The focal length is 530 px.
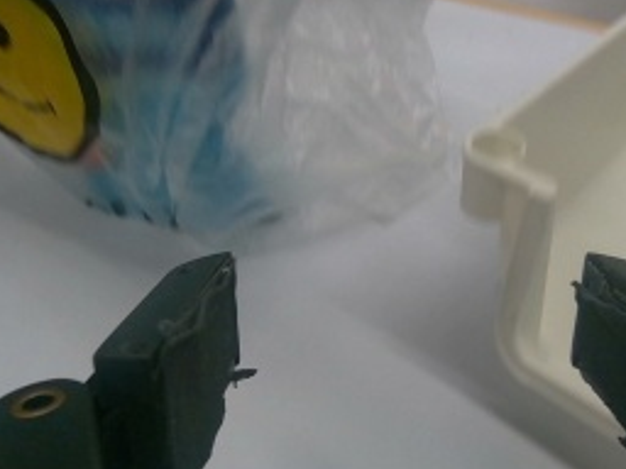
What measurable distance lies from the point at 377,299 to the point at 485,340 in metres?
0.048

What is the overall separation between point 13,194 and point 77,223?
55 millimetres

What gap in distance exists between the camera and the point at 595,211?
0.242 metres

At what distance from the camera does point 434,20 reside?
1.378 ft

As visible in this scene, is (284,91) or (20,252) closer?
(284,91)

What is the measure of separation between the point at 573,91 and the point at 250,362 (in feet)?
0.531

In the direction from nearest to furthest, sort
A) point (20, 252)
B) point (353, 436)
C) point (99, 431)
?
1. point (99, 431)
2. point (353, 436)
3. point (20, 252)

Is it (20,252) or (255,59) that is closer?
(255,59)

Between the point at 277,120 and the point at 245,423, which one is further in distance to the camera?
the point at 277,120

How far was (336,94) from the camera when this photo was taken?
0.234 metres

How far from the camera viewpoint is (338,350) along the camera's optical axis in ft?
0.691

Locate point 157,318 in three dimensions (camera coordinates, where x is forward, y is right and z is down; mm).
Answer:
(77, -22, 12)

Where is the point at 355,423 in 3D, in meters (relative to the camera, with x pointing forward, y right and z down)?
(0.187, 0.016, 0.068)

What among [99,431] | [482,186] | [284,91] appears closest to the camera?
[99,431]

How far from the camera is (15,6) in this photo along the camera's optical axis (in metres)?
0.213

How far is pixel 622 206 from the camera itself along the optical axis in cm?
24.3

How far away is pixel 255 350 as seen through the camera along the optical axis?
0.216 meters

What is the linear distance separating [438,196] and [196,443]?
214 millimetres

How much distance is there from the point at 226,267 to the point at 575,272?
0.176 m

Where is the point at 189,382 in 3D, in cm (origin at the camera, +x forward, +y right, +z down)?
(7.6, -1.7, 2.1)

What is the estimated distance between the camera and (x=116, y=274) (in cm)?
25.9

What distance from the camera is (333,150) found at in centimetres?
23.4

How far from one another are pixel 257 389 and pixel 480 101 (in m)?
0.229
